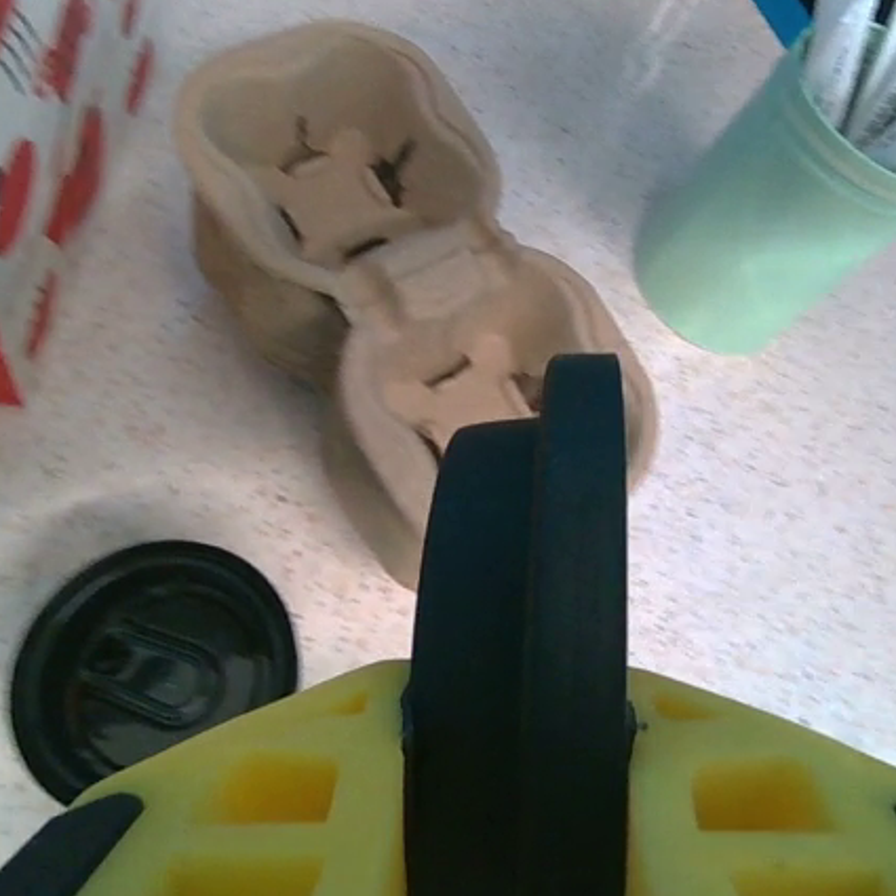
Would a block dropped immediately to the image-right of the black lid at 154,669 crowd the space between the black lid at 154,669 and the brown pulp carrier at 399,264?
yes
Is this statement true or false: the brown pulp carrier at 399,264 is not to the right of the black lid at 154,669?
false
